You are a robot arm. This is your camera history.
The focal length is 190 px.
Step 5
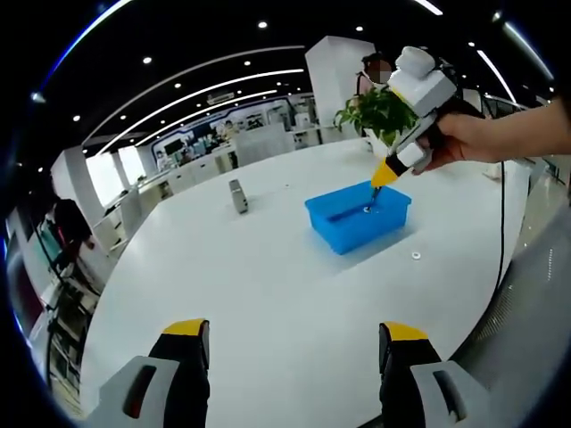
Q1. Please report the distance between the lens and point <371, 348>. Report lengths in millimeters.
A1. That's 164 millimeters.

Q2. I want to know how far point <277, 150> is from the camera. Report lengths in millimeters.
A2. About 1719 millimeters.

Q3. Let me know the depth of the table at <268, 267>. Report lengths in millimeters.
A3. 305 millimeters.

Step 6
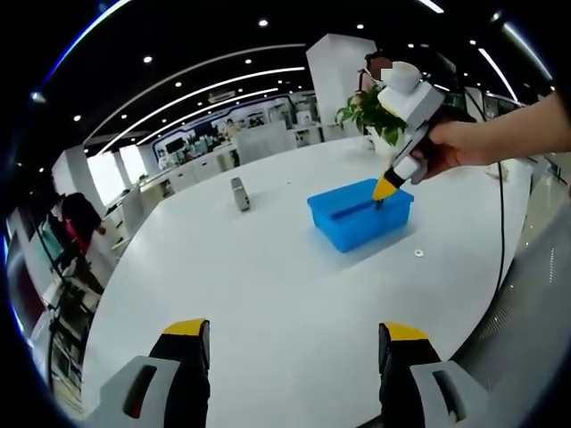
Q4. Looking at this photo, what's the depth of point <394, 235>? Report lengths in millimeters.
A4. Depth: 296 millimeters.

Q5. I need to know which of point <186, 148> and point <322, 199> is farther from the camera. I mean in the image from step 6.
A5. I'd go with point <186, 148>.

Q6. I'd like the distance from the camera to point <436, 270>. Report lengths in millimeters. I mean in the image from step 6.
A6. Estimated at 214 millimeters.

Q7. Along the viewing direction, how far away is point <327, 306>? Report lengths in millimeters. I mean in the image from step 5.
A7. Around 224 millimeters.

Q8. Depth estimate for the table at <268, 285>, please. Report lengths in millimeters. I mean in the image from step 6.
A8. The table at <268, 285> sits about 270 millimeters away.

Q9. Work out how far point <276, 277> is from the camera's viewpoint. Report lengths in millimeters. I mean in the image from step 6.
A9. That's 281 millimeters.

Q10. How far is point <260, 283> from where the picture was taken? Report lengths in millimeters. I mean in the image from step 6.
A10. 277 millimeters from the camera.

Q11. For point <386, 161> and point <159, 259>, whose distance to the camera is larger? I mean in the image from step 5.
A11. Point <159, 259> is deeper.

